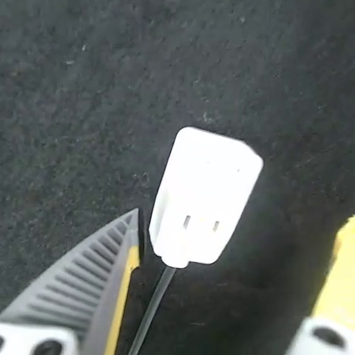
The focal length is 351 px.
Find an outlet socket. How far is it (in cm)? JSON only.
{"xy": [205, 196], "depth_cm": 12.6}
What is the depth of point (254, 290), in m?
0.170
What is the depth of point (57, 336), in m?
0.072
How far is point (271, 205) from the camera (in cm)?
15.5
